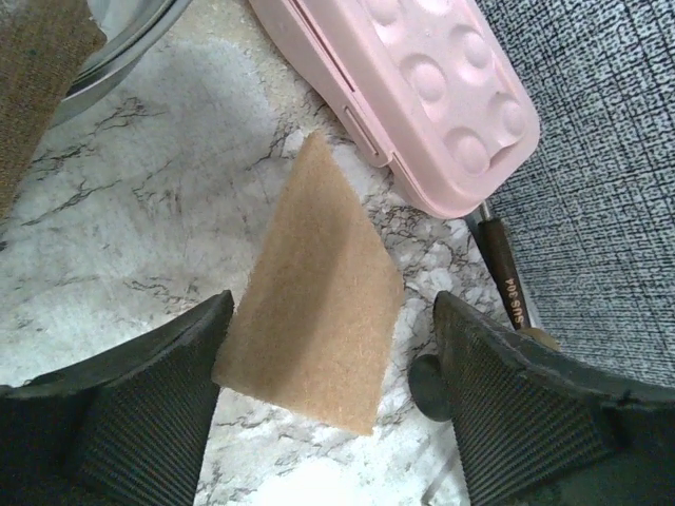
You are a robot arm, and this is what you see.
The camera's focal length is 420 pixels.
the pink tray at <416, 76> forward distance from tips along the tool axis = 14.2 cm.
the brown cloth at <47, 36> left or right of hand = Left.
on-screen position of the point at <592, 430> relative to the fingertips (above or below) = Below.
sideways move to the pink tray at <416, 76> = Right: 4.8 cm.
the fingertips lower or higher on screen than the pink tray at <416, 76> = Lower.
